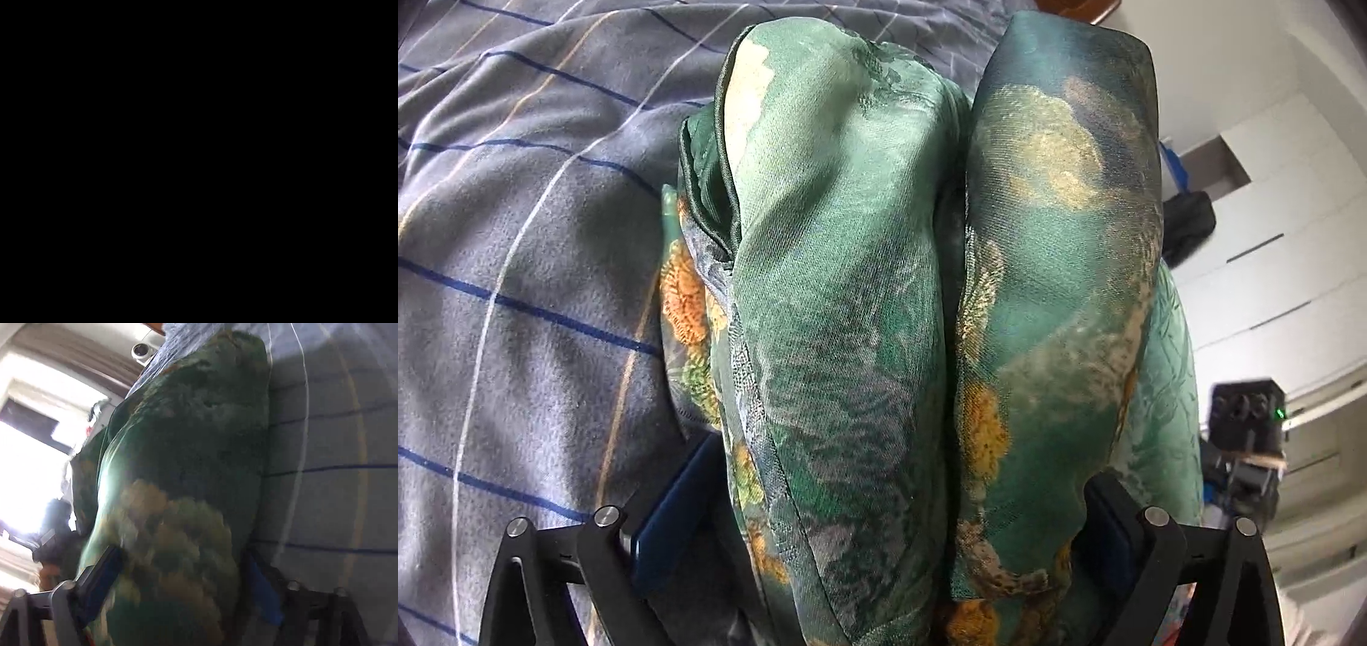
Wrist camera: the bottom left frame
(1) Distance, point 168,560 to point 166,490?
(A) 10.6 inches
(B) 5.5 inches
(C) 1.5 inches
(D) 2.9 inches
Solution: C
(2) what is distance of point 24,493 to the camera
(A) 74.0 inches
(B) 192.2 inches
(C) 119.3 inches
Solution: A
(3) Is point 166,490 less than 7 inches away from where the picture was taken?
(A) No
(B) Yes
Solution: B
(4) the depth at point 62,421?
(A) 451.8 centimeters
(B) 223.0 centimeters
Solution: B
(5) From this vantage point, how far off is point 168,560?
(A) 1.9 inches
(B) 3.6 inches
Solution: B
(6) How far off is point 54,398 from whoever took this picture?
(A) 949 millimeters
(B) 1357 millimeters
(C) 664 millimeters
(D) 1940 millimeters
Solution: D
